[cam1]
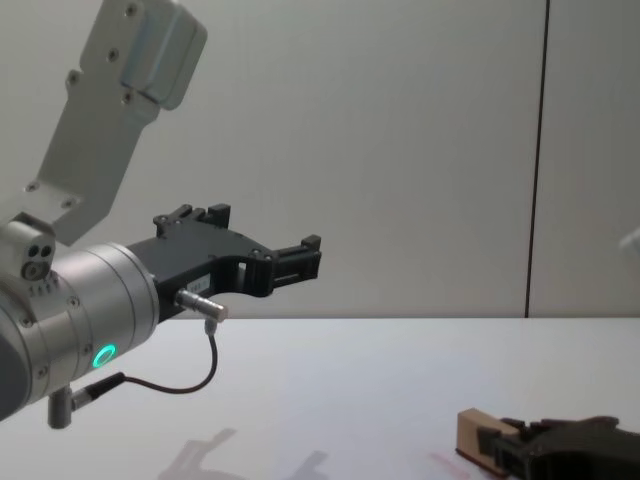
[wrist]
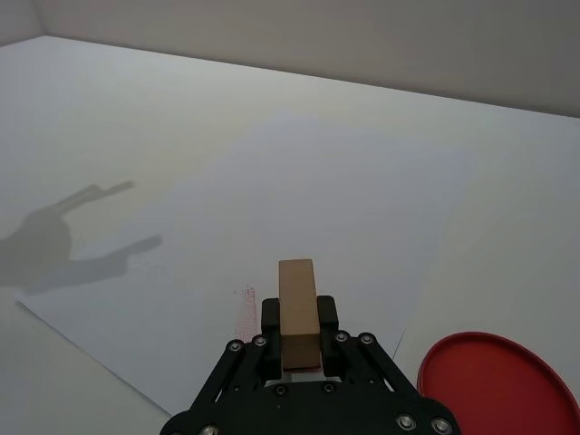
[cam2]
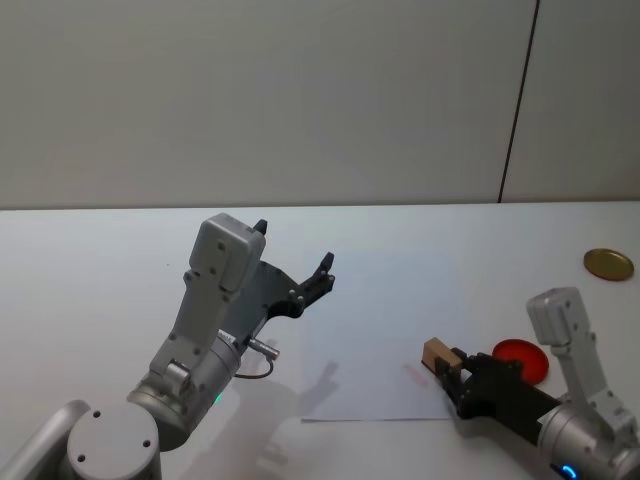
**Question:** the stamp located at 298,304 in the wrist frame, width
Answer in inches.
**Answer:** roughly 0.7 inches

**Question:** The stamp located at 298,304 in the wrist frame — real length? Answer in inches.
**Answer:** roughly 2.1 inches

